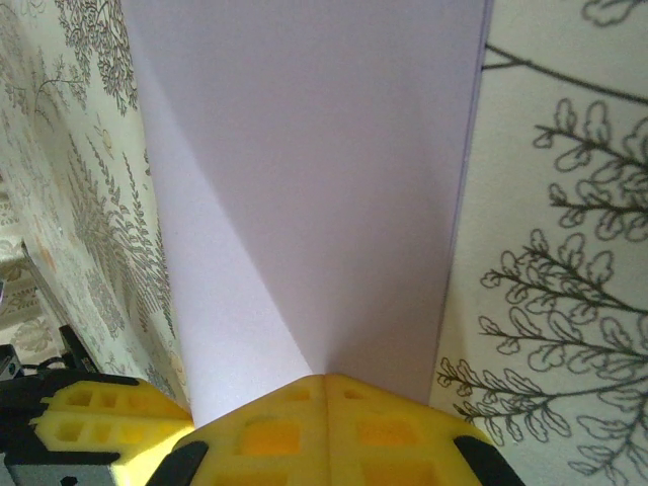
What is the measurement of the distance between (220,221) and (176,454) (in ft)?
0.192

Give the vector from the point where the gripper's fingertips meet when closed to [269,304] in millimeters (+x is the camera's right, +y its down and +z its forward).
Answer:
(-16, -20, 6)

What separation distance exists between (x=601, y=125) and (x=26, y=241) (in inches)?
24.52

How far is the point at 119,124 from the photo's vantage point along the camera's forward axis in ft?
0.458

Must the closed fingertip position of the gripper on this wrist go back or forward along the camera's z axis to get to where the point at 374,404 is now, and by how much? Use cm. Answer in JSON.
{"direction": "back", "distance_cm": 1.9}

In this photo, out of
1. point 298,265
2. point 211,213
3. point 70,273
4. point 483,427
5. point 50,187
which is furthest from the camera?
point 70,273

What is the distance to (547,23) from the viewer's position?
0.137 ft

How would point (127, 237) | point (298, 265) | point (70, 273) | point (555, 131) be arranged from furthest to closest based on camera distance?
point (70, 273) → point (127, 237) → point (298, 265) → point (555, 131)

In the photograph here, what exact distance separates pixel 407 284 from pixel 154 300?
14.3 centimetres

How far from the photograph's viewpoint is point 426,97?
53mm

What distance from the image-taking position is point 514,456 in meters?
0.062

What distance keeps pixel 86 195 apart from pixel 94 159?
41 mm

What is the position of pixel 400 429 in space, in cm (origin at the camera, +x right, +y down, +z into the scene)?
(1.3, 3.3, 7.0)

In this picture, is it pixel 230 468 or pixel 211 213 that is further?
pixel 211 213

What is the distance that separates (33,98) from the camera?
226 millimetres

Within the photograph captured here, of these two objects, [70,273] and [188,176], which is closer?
[188,176]

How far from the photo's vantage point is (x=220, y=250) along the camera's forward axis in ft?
0.359

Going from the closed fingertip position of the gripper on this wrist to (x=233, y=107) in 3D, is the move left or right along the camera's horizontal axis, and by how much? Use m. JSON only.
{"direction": "left", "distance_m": 0.021}

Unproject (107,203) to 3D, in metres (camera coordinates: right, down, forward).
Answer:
(-0.101, -0.018, 0.181)

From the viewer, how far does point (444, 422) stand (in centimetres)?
6.7

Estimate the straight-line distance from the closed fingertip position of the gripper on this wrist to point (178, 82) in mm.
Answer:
84

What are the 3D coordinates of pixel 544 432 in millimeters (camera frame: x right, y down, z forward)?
(32, 28, 57)

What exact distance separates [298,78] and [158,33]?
0.171ft

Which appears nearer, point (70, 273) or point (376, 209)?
point (376, 209)

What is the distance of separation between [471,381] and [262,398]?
0.040 meters

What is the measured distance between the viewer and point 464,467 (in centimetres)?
5.5

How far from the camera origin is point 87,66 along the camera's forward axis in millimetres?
146
